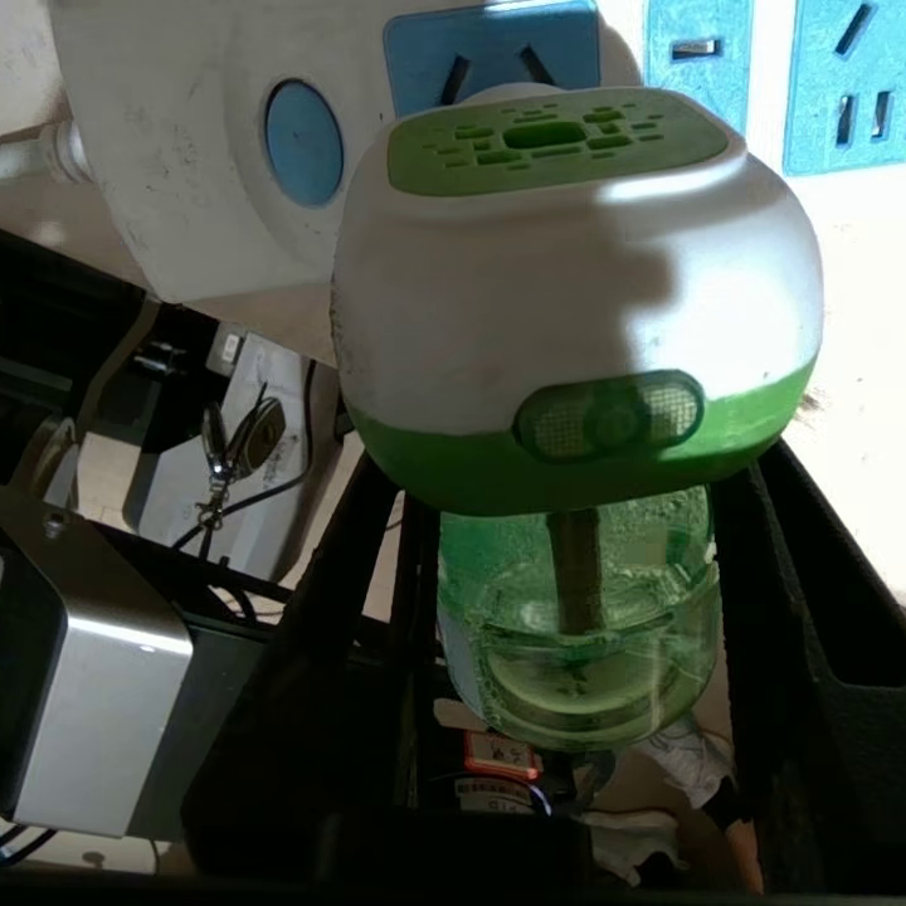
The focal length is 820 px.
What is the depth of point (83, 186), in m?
0.17
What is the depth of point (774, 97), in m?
0.17
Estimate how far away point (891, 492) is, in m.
0.24
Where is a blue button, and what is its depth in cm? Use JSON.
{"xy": [300, 123], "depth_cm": 16.2}
